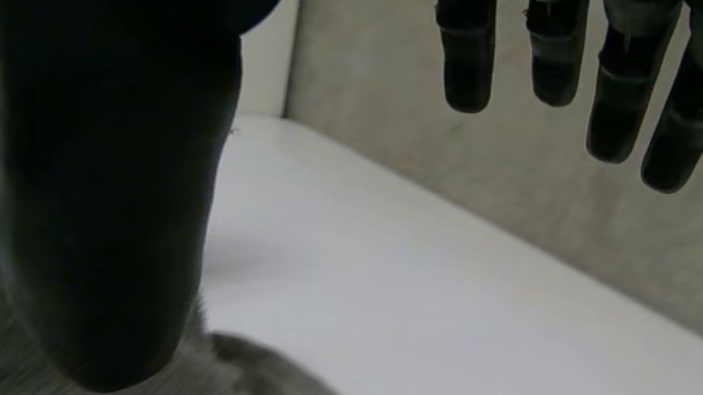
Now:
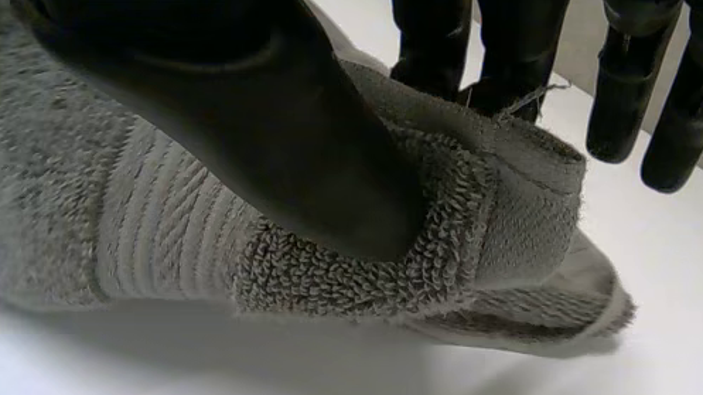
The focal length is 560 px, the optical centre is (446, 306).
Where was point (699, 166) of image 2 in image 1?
[669, 318]
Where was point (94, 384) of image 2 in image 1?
out of view
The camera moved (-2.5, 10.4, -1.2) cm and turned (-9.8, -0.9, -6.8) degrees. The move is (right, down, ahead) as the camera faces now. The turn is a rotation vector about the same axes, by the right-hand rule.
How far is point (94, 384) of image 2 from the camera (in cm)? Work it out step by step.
Same point in image 1: out of view, so can't triangulate
Estimated depth ~ 21.1 cm
